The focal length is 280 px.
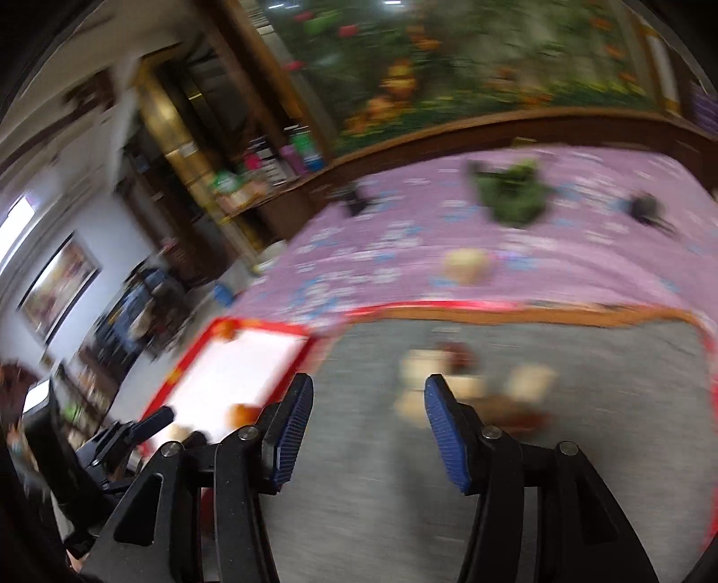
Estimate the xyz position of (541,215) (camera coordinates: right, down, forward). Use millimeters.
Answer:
(231, -124, 296)

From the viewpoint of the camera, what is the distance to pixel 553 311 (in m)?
0.192

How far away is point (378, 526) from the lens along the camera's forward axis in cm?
14.5

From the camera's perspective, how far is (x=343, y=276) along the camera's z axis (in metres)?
0.401

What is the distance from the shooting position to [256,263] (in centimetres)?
219.9

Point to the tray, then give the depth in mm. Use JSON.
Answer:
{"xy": [242, 368], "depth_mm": 342}

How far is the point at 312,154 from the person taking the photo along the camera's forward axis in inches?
54.07

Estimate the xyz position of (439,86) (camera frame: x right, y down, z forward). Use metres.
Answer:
(0.333, -1.009, 0.920)

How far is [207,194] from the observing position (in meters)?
1.909

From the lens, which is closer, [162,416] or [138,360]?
[162,416]

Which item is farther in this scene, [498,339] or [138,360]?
[138,360]

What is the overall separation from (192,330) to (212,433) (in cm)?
296.5

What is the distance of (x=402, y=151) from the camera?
46.46 inches

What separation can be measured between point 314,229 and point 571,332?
0.551 m

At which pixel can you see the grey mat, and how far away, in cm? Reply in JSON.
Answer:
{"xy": [359, 493], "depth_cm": 16.9}

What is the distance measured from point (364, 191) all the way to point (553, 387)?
24.48 inches

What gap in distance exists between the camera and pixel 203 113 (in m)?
1.542

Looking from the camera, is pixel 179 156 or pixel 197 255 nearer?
pixel 179 156

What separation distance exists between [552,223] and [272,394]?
38.2 centimetres
